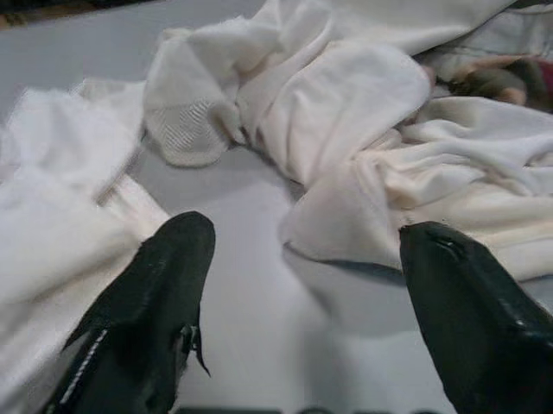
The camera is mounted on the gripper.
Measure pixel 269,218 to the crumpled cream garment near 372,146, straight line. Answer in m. Around 0.069 meters.
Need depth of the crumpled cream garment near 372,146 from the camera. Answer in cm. Around 18.5 centimeters.
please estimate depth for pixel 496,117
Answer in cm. Around 20.2 centimeters.
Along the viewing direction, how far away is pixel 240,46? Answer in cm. Around 21.7 centimeters.
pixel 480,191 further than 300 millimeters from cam No.
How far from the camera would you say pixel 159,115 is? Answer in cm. Around 22.1 centimeters.
